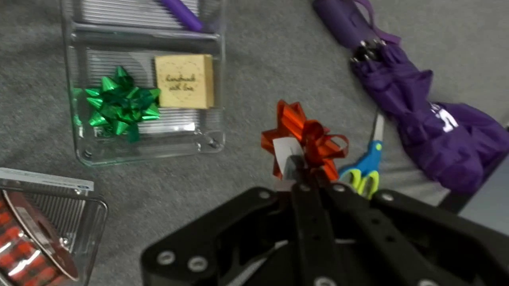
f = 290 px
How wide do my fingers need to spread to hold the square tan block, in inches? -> 2.2 inches
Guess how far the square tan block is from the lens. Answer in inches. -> 11.0 inches
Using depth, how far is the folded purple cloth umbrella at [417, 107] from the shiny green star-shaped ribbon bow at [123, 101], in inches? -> 15.4 inches
